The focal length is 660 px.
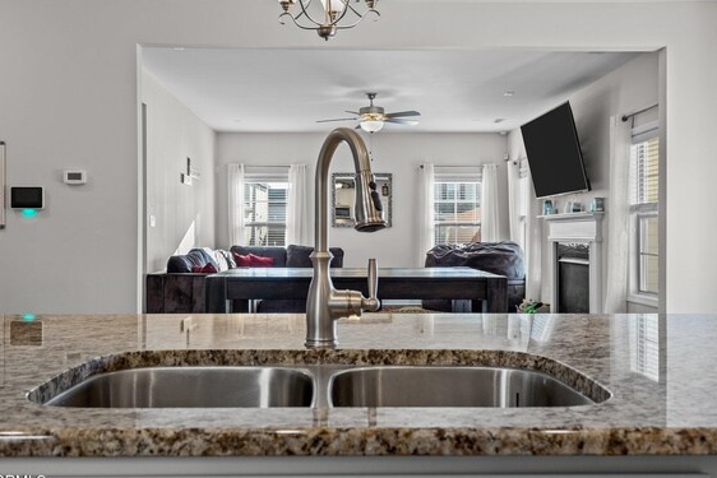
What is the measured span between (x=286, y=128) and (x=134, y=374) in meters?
8.16

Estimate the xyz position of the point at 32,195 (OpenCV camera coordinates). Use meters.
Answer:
(-2.12, -0.28, 4.22)

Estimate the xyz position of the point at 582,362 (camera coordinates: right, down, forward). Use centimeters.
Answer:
(35, 20, 106)

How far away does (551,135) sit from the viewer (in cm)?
697

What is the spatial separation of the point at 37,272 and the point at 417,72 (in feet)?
12.0

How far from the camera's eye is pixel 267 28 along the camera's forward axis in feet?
14.2

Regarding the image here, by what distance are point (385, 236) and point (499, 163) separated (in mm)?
1952

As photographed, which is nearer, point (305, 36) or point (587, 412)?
point (587, 412)

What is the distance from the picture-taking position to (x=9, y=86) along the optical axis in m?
4.20

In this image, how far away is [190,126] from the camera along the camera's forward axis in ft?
25.3

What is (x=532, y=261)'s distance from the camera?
8.32 m

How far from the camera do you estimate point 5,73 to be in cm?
420

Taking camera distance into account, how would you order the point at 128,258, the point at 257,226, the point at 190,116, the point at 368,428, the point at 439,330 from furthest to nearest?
the point at 257,226, the point at 190,116, the point at 128,258, the point at 439,330, the point at 368,428

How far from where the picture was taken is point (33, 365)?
101 centimetres

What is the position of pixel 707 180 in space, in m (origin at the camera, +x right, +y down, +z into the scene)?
(2.29, -0.39, 4.39)

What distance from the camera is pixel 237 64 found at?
568 cm

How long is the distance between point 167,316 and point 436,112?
6.81 m

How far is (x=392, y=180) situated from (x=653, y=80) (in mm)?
4639

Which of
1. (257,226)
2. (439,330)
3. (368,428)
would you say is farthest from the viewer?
(257,226)

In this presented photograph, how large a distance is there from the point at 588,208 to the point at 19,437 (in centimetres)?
635

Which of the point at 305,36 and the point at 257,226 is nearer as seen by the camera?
the point at 305,36

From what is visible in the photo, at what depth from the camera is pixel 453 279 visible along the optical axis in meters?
4.43

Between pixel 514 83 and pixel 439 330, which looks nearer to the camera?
pixel 439 330
